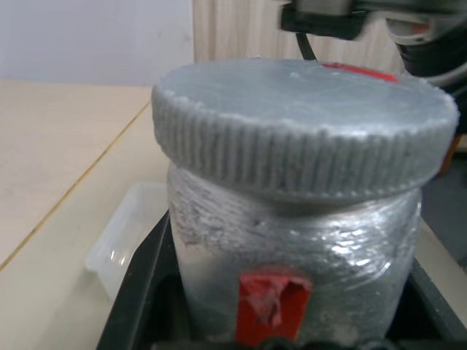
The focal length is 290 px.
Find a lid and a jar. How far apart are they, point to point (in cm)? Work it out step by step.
Lid: at (292, 129), depth ~ 4.6 cm
Jar: at (303, 160), depth ~ 4.8 cm
Gap across the image ~ 0.5 cm
Depth gap = 4.8 - 4.6 = 0.2 cm
Total distance = sqrt(gap across the image**2 + depth gap**2) = sqrt(0.5**2 + 0.2**2) = 0.5 cm
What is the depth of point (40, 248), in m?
0.24
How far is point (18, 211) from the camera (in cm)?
28.2
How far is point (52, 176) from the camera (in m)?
0.33
